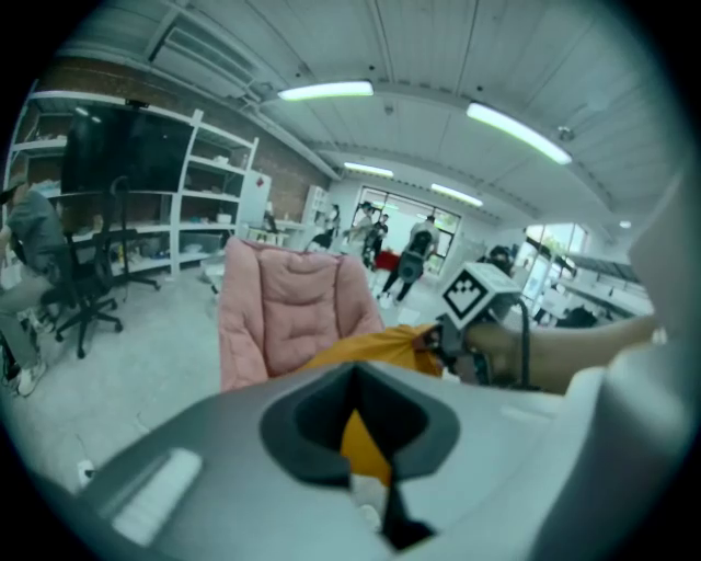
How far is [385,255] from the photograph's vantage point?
294.7 cm

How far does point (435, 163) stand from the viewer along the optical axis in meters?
2.780

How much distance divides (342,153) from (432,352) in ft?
14.476

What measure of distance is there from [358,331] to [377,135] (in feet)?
11.550

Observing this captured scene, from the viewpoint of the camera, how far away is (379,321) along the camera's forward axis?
713 mm

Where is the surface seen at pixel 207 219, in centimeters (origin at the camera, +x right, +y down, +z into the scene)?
(-217.8, -96.2, 192.5)

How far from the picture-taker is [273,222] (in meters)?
1.855

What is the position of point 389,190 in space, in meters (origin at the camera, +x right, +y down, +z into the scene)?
(1.095, -2.781, 4.474)

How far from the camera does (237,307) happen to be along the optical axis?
1.447 feet

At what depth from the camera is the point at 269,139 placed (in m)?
2.547

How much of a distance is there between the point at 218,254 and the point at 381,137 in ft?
11.505

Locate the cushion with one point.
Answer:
(366, 350)

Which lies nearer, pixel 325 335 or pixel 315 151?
pixel 325 335

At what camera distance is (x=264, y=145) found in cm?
250.5

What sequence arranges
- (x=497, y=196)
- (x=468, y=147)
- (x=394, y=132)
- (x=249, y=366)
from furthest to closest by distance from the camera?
(x=497, y=196) → (x=394, y=132) → (x=468, y=147) → (x=249, y=366)

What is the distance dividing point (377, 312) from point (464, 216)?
5.016 m

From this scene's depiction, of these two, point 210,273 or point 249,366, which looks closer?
point 249,366

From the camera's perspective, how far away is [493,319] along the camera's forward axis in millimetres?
180
